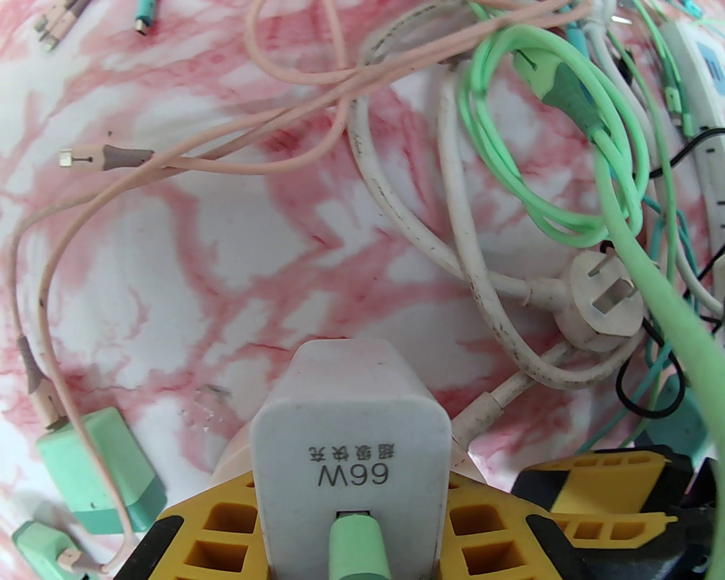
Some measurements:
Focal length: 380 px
Tell me the distance between the camera and the white charger plug at pixel (x=351, y=430). Give it in inches. Round it. Tell me briefly.
2 inches or so.
Depth estimate for the loose white three-prong plug at pixel (x=606, y=300), please. Give it in inches. Round it. Tell me briefly.
I'd say 4 inches.
Estimate the camera's range to point (x=105, y=469). Give it in inches. Round it. Tell me briefly.
Looks like 4 inches.
Find the depth of point (x=232, y=158). Give it in inches. Round it. Tell me briefly.
About 5 inches from the camera.
does the camera sit more than 3 inches from point (x=141, y=21)
Write 1 for yes and 0 for no.
1
Range to point (x=284, y=140) in inches? Round it. Tell me briefly.
Somewhere near 5 inches.
Which is closer to the camera if you compare point (x=551, y=441) and point (x=312, y=35)? Tell me briefly.
Point (x=312, y=35), by the look of it.
What distance separates point (x=189, y=349) from the camera in inches? Round it. Tell me briefly.
Looks like 5 inches.
